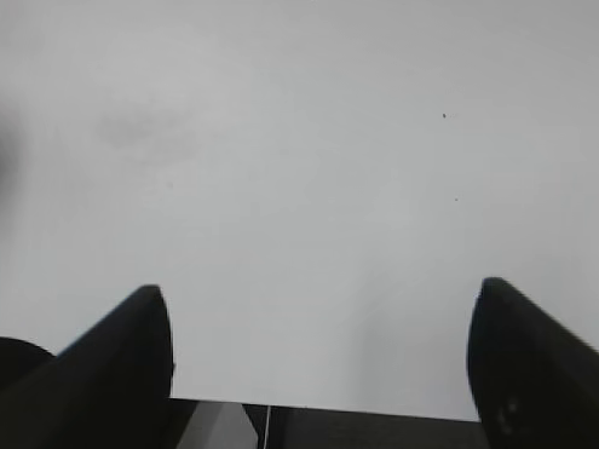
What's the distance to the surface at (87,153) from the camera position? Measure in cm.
Estimated at 31.1 cm.
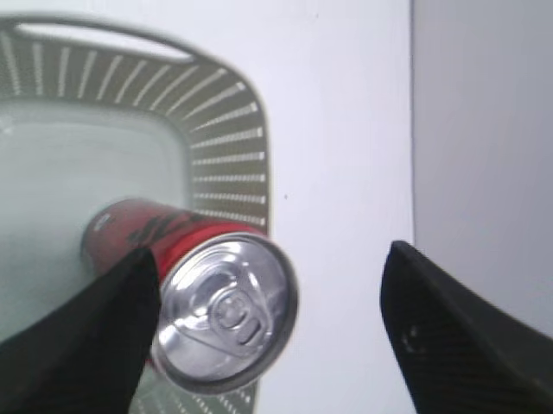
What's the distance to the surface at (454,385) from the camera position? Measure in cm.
Estimated at 8.3 cm.
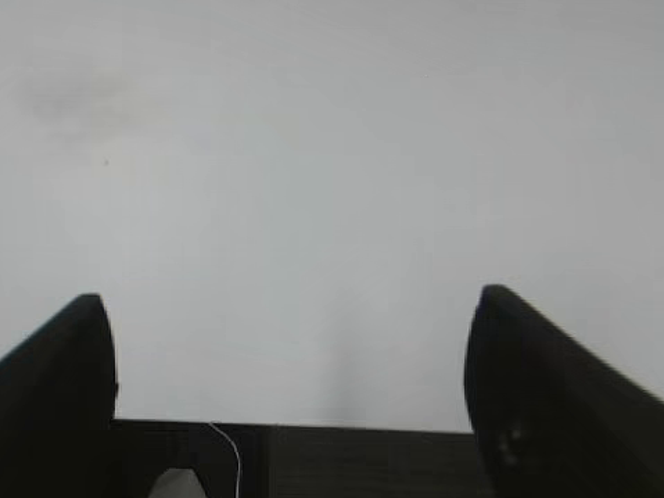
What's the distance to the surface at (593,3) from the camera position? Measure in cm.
Estimated at 29.6 cm.
